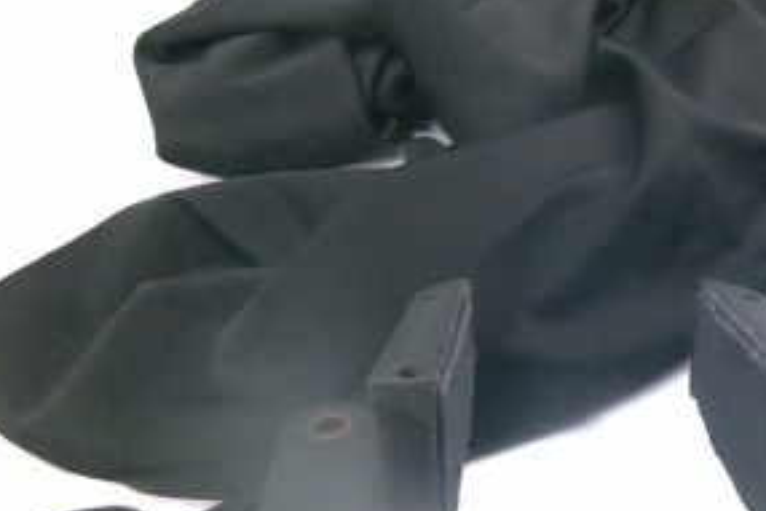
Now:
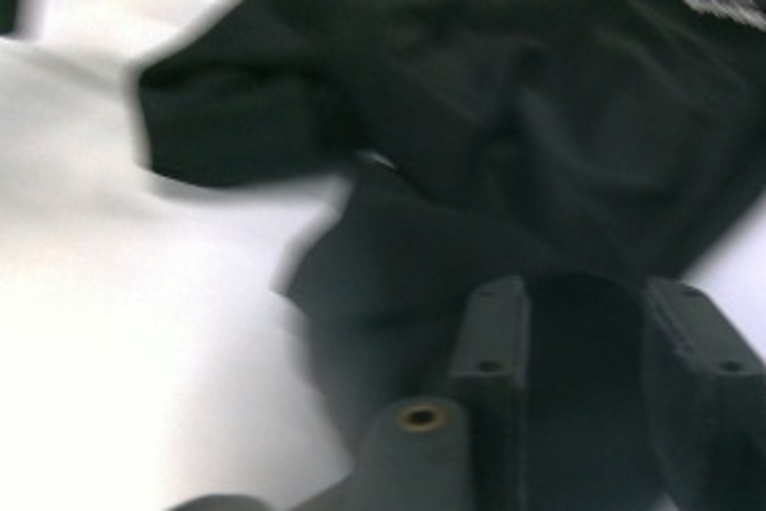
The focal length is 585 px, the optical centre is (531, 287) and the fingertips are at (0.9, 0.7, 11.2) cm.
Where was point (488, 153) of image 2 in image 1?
[574, 112]
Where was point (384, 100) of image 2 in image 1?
[446, 61]
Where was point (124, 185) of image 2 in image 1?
[138, 177]
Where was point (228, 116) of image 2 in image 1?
[252, 90]
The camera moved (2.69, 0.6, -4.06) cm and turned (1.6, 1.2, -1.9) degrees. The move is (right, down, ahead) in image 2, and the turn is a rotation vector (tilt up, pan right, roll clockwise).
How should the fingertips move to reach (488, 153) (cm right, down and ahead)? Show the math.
In image 1: (574, 112)
Lens distortion: small
Without the rotation = (574, 112) rotated by (-1.6, -1.2, 1.9) degrees = (567, 131)
Shift in x = 567 - 488 = 79 px
Pixels from centre = 567 - 531 = 36 px
Depth = (focal length * move right - pixels from centre * move ahead) / shift = (585 * 2.69 - 36 * (-4.06)) / 79 = (1573.65 - (-146.16)) / 79 = 1719.81 / 79 = 21.8 cm
Right of the camera = (x - centre x) * depth / focal length = (488 - 531) * 21.8 / 585 = -1.6 cm
Down from the camera = (y - centre y) * depth / focal length = (153 - 287) * 21.8 / 585 = -5.0 cm
From the fingertips = (right, down, depth) - fingertips = (-1.6, -5.0, 21.8) - (0.9, 0.7, 11.2) = (-2.5, -5.7, 10.6) cm
Is that point where the fingertips would close? no
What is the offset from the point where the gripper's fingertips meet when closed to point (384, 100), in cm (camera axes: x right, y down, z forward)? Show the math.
In image 1: (446, 61)
Lens distortion: small
Without the rotation = (446, 61) rotated by (-1.6, -1.2, 1.9) degrees = (442, 76)
Shift in x = 442 - 384 = 58 px
Pixels from centre = 442 - 531 = -89 px
Depth = (focal length * move right - pixels from centre * move ahead) / shift = (585 * 2.69 - (-89) * (-4.06)) / 58 = (1573.65 - 361.34) / 58 = 1212.31 / 58 = 20.9 cm
Right of the camera = (x - centre x) * depth / focal length = (384 - 531) * 20.9 / 585 = -5.3 cm
Down from the camera = (y - centre y) * depth / focal length = (100 - 287) * 20.9 / 585 = -6.7 cm
From the fingertips = (right, down, depth) - fingertips = (-5.3, -6.7, 20.9) - (0.9, 0.7, 11.2) = (-6.2, -7.4, 9.7) cm
Is that point where the fingertips would close? no
